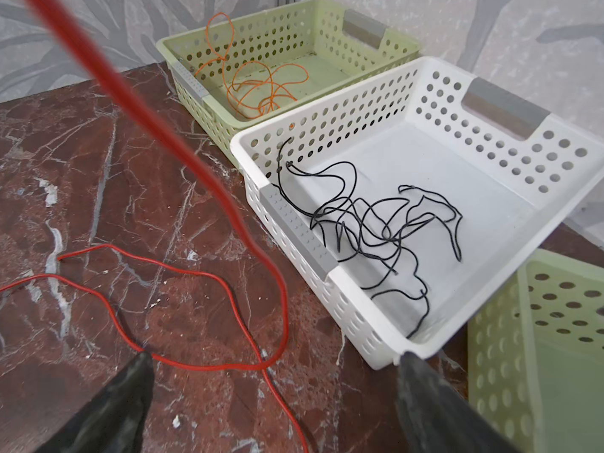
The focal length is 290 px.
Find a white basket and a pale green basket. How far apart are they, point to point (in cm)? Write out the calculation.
White basket: at (513, 182), depth ≈ 32.9 cm
Pale green basket: at (578, 383), depth ≈ 21.7 cm
Gap in the image plane ≈ 15.4 cm
Depth gap = 32.9 - 21.7 = 11.2 cm
Straight-line distance = sqrt(gap in the image plane^2 + depth gap^2) = sqrt(15.4^2 + 11.2^2) = 19.0 cm
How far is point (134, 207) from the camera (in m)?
0.316
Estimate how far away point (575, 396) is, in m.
0.212
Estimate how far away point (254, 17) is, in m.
0.433
